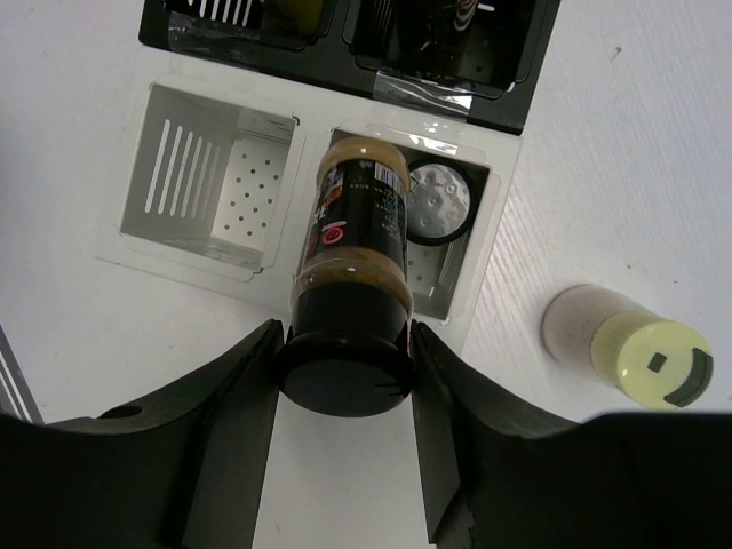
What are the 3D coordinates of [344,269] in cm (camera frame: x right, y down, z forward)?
(-0.7, -0.4, 13.6)

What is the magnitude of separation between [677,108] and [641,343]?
0.19 metres

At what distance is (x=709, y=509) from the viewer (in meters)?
0.03

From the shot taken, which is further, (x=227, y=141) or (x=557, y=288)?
(x=557, y=288)

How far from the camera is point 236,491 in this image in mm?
92

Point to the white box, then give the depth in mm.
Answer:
(137, 246), 220 mm

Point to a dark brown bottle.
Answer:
(352, 228)

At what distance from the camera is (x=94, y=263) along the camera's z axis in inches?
14.24

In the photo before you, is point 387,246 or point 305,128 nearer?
point 387,246

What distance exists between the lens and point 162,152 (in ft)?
0.78

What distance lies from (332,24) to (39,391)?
1.241ft

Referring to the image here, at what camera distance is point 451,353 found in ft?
0.37

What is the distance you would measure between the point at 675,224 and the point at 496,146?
0.20 m

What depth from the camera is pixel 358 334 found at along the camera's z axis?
12.0cm

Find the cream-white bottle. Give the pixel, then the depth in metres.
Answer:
(636, 349), 0.225 metres

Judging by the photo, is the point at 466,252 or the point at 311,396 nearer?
the point at 311,396

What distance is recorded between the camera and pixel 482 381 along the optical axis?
9.4 centimetres

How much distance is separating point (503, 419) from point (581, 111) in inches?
12.34

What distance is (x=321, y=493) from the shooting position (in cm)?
36.1

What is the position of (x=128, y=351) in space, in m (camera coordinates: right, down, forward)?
(-0.195, 0.058, 0.365)
